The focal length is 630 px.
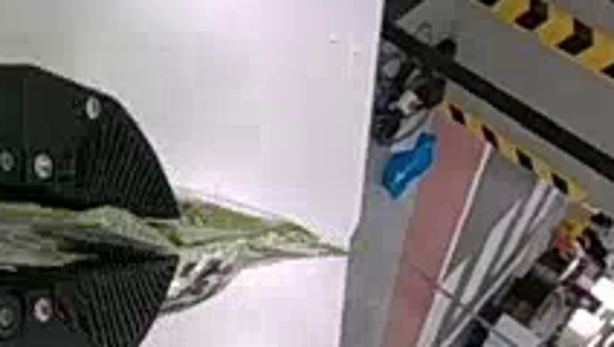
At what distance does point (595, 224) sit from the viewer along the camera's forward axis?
1007.4cm

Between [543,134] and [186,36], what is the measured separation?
4.382ft

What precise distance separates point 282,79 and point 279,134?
5.7cm

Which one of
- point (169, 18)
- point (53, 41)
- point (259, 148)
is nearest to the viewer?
point (53, 41)

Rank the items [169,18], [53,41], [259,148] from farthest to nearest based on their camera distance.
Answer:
[259,148]
[169,18]
[53,41]

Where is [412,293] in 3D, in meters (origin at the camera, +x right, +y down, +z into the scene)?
(0.844, 0.958, 4.880)

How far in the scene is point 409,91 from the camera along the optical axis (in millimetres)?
2545

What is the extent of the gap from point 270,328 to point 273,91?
450mm

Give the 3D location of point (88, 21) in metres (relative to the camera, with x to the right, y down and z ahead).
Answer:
(-0.109, -0.075, 0.336)

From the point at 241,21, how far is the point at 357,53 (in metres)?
0.161

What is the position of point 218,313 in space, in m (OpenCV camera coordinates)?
(-0.094, 0.153, 0.678)

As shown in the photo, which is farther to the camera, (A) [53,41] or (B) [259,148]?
(B) [259,148]

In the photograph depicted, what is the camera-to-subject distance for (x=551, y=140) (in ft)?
5.052

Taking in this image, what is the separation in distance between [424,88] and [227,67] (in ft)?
7.451

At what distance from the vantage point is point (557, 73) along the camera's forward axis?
7.725 ft

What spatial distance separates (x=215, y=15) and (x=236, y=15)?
0.69 inches

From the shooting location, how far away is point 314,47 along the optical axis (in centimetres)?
50.1

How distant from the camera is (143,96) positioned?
396mm

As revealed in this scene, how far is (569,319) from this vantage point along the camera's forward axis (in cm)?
1016.8

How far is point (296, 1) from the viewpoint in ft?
1.485

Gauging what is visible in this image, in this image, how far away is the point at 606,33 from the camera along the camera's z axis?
7.348 feet

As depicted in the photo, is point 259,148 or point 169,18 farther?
point 259,148
